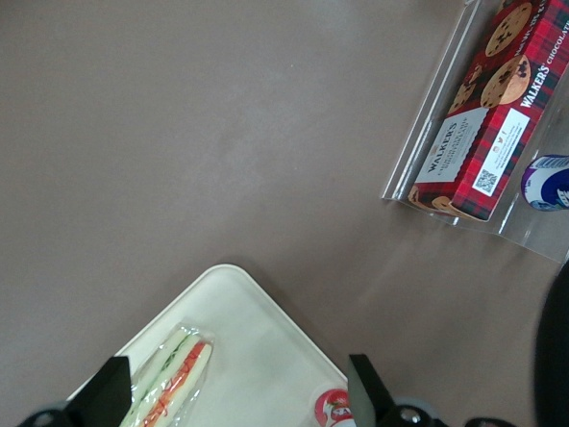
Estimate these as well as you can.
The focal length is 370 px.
Please state the horizontal and vertical adjustment that aligns the gripper's axis with the red tartan cookie box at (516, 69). Roughly is fine. Write numbers in words.
=> right twenty-one centimetres / up seventeen centimetres
Is the red tartan cookie box still farther away than 9 centimetres along the line the tool tip is pointing?
=> yes
